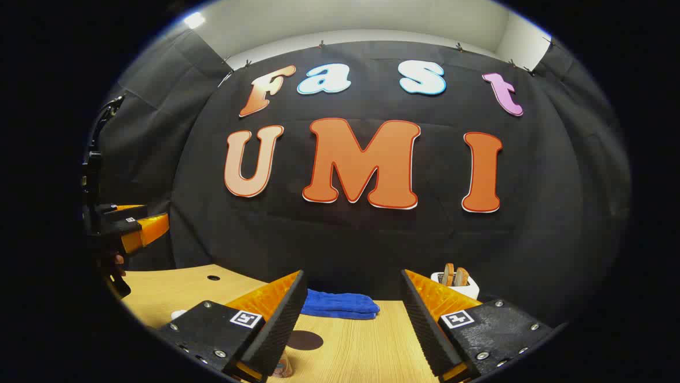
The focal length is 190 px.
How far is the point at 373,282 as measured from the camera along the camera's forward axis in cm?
46.0

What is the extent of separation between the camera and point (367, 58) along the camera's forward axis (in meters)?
0.626

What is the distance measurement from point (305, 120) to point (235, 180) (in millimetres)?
326

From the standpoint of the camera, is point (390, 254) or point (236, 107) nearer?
point (390, 254)

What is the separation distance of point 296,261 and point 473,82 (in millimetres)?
991

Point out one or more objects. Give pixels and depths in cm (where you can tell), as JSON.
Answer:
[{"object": "dark round coaster", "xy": [304, 340]}, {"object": "folded blue cloth", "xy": [340, 303], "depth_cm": 39.9}]

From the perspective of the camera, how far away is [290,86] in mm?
651

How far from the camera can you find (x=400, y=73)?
1.841ft

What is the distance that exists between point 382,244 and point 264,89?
86.4 centimetres

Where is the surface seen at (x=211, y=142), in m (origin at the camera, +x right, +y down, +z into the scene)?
(-0.553, -0.235, 0.627)

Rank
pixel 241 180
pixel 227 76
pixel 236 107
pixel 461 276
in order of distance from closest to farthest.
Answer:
1. pixel 461 276
2. pixel 241 180
3. pixel 236 107
4. pixel 227 76

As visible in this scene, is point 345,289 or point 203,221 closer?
point 345,289

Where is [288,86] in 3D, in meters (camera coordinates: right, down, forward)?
(-0.226, -0.507, 0.654)

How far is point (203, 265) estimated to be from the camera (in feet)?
1.826

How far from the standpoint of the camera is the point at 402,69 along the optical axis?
0.566m

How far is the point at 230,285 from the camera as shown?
43.8 centimetres

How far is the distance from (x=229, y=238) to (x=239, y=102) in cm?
66.9

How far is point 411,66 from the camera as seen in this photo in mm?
563
